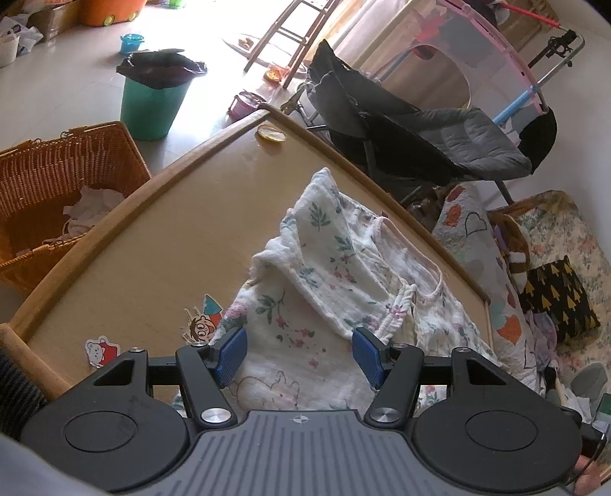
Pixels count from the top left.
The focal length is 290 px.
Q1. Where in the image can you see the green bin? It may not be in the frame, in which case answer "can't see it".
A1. (153,103)

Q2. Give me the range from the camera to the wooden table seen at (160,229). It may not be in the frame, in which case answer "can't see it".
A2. 17.3 cm.

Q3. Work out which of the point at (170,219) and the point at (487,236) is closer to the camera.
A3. The point at (170,219).

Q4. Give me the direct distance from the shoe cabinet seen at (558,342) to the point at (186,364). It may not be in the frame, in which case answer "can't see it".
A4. can't see it

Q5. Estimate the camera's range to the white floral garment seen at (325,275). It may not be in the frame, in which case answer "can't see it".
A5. 22.8 cm.

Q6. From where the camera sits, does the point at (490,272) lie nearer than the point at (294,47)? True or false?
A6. True.

